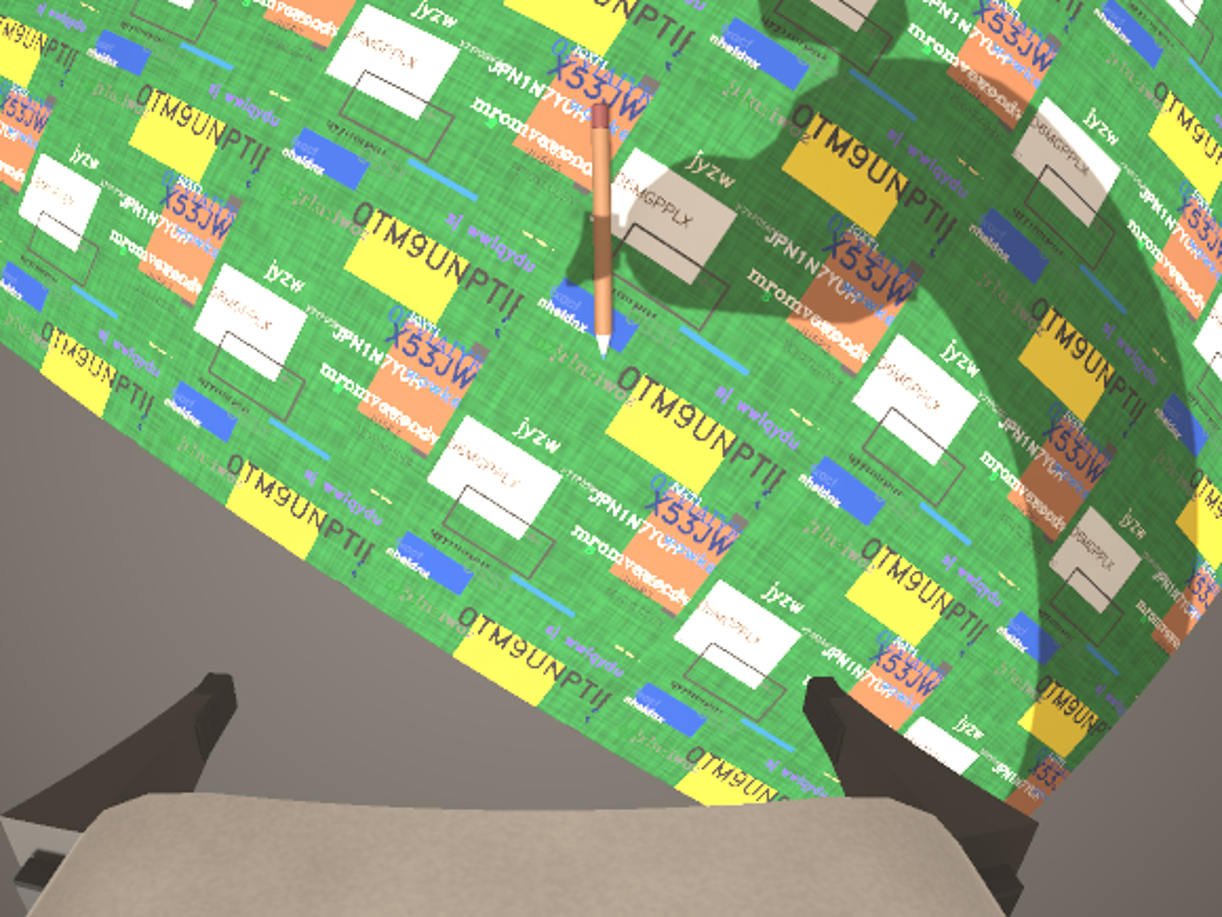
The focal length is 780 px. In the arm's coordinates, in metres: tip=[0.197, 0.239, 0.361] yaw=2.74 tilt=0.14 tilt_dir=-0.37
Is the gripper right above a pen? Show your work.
Pen: pixel (601, 226)
Where the gripper would land: (595, 417)
Gap right in the image: about 0.001 m
Gap up in the image: about 0.096 m
Image right, in the arm's axes = (cos(yaw), sin(yaw)) = (cos(2.74), sin(2.74)) = (-0.920, 0.391)
Image up, in the arm's axes = (-sin(yaw), cos(yaw)) = (-0.391, -0.920)
Move = gap right * image right + gap up * image up = 0.001 * (-0.920, 0.391) + 0.096 * (-0.391, -0.920) = (-0.038, -0.088) m
Target = tip + move = (0.197, 0.239) + (-0.038, -0.088) = (0.159, 0.151) m
Distance to move = sqrt((-0.038)^2 + (-0.088)^2) = 0.096 m
Lined up (within 0.02 m)? 0.096 >= 0.02, so no
